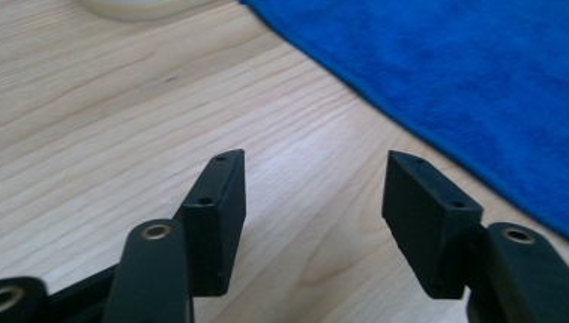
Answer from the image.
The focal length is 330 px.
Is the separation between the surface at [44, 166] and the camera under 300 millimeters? yes
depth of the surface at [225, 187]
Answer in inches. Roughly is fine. 3 inches
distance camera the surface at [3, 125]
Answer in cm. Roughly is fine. 13 centimeters
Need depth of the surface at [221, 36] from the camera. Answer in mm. 175 millimeters
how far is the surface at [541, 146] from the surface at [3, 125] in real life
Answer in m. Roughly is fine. 0.24 meters
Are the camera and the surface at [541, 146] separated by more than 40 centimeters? no
